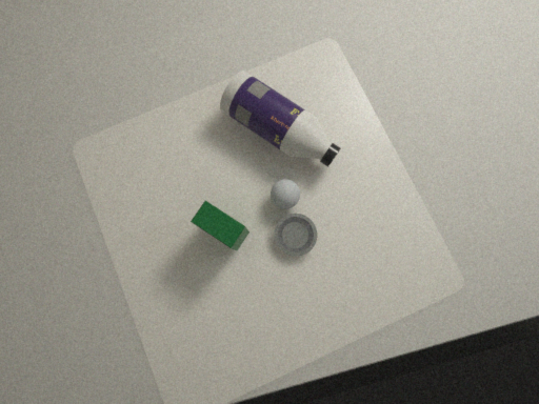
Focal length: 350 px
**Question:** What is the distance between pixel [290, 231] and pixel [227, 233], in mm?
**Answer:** 105

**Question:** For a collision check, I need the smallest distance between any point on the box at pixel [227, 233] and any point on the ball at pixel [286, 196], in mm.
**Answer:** 49

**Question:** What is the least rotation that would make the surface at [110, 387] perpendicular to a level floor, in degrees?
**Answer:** 90

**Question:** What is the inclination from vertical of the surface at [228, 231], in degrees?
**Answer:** 90

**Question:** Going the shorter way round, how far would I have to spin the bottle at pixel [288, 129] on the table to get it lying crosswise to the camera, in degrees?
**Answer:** 35

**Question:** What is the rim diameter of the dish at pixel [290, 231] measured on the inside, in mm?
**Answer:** 47

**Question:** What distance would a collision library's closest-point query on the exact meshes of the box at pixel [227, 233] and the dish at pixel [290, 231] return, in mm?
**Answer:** 34

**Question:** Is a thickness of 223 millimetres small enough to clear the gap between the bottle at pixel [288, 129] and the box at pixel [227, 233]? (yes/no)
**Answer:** no

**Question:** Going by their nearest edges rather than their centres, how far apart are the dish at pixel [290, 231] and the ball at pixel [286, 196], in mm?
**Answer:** 7

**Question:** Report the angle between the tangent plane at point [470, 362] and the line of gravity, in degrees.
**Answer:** 0

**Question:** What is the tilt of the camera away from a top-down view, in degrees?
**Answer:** 10

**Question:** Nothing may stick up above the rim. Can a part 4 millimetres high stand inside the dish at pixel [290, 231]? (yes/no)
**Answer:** yes

